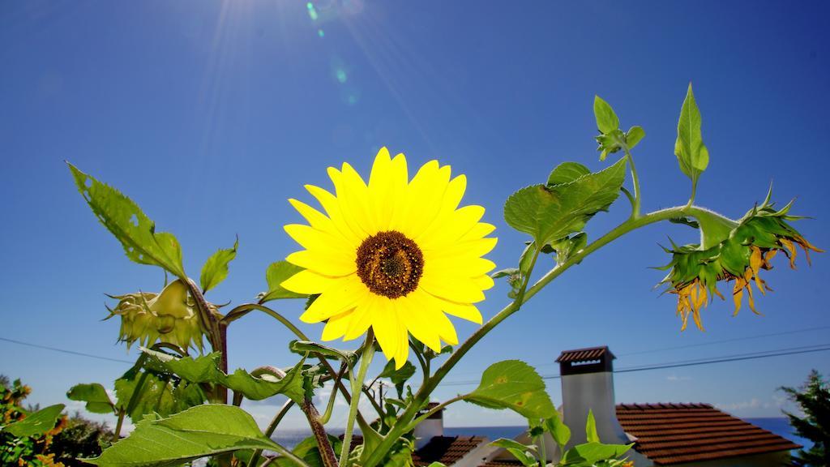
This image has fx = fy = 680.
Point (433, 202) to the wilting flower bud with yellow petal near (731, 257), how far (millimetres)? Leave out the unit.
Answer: 255
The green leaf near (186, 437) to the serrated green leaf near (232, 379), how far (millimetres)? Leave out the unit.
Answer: 45
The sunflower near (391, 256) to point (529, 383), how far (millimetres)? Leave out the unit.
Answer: 144
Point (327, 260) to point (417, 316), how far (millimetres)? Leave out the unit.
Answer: 76
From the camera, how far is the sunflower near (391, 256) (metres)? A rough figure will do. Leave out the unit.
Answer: 0.52
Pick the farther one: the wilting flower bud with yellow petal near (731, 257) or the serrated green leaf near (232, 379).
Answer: wilting flower bud with yellow petal
